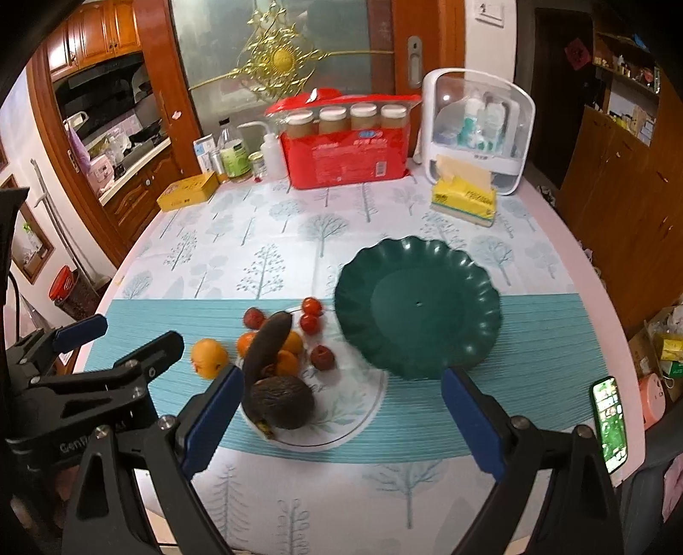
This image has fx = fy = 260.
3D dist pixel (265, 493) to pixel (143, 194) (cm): 175.6
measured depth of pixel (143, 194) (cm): 121.0
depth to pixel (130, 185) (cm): 107.8
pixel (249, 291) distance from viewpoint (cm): 41.0
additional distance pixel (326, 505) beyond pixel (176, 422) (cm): 14.9
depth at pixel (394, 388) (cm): 29.9
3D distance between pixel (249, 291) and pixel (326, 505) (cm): 33.4
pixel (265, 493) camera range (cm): 22.5
